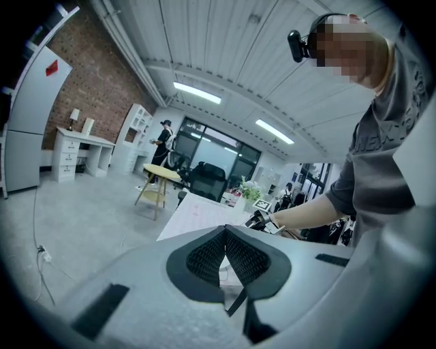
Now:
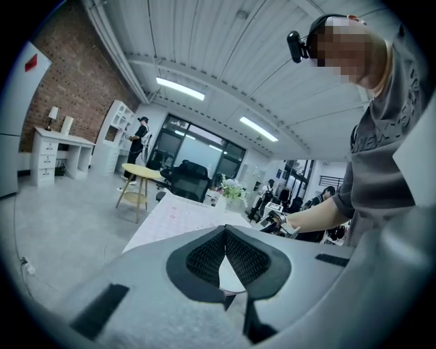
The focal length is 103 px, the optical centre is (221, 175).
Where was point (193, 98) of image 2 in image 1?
[210, 102]
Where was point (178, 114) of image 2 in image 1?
[194, 117]
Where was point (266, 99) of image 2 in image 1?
[281, 101]
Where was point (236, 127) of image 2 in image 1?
[251, 130]
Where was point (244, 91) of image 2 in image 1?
[260, 94]
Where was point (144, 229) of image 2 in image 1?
[172, 224]
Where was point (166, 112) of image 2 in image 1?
[183, 115]
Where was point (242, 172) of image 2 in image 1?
[257, 175]
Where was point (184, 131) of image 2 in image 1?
[201, 134]
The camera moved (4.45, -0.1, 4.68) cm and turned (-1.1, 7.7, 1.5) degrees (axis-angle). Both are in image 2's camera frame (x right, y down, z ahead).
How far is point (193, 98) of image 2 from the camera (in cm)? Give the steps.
Same point in image 1: (210, 102)
Lens distortion: too large to triangulate
Depth by eye ~ 261.3 cm
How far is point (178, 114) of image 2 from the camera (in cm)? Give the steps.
Same point in image 1: (194, 117)
Lens distortion: too large to triangulate
Depth by eye ~ 330.7 cm
